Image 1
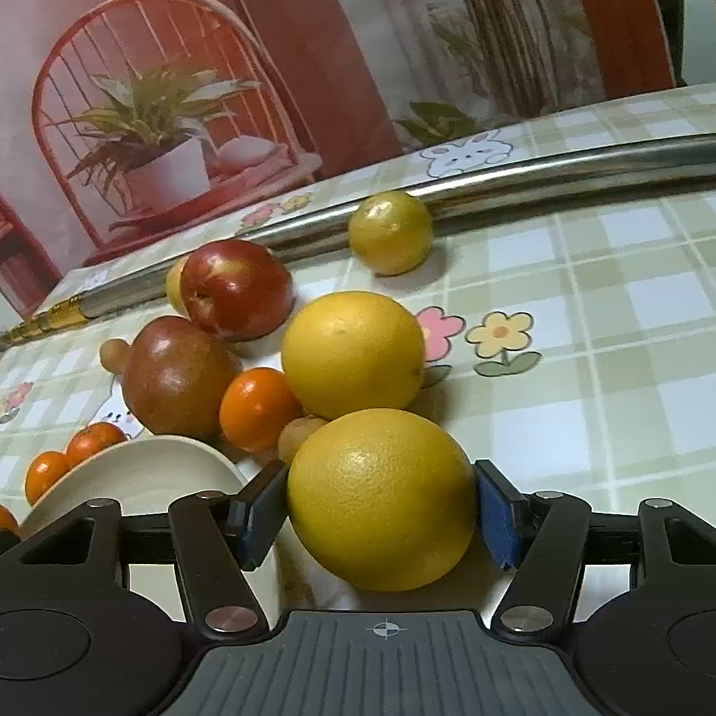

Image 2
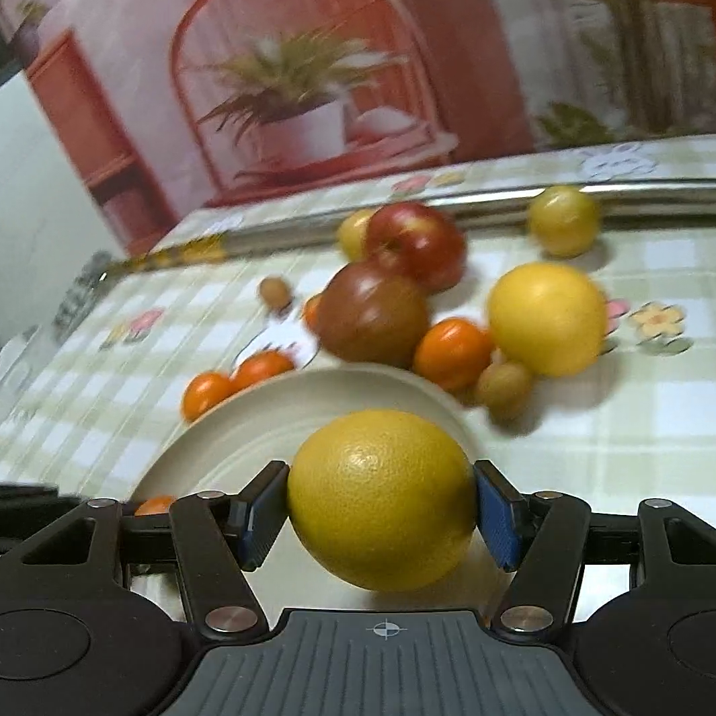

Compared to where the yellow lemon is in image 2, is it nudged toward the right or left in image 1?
left
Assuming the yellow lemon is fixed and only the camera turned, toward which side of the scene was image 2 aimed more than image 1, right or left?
left
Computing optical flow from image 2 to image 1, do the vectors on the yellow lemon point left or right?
left
